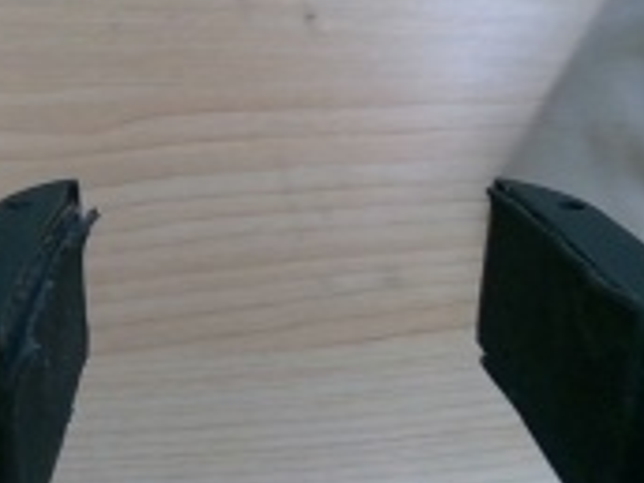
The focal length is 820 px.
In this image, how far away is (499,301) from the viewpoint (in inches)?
3.93

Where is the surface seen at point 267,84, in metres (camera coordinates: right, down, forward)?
(-0.017, -0.047, 0.239)

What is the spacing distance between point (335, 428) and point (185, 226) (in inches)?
2.41

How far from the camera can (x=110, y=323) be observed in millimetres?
180

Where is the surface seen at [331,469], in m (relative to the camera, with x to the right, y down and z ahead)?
(0.001, 0.047, 0.172)

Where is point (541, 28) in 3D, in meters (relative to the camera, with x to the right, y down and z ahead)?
(0.073, -0.073, 0.286)

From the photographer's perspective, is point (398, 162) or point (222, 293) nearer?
point (222, 293)

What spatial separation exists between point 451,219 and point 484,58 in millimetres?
73

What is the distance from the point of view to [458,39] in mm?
272

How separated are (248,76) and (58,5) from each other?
0.212ft

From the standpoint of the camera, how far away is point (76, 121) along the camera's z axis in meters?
0.21

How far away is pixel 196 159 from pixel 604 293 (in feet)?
0.49

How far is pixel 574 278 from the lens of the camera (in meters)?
0.09

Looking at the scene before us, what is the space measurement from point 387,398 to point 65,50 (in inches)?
5.29

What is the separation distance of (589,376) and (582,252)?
0.01m

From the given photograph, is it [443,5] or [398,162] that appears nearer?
[398,162]

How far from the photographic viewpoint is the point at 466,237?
22.0 cm

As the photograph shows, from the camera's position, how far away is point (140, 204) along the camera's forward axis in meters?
0.20

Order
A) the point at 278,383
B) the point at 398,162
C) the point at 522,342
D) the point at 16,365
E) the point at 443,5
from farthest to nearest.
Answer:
the point at 443,5 > the point at 398,162 > the point at 278,383 > the point at 522,342 > the point at 16,365

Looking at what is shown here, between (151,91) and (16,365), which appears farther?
(151,91)

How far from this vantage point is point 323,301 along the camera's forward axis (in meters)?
0.20

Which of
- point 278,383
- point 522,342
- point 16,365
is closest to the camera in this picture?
point 16,365

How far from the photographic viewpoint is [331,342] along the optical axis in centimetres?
19.1
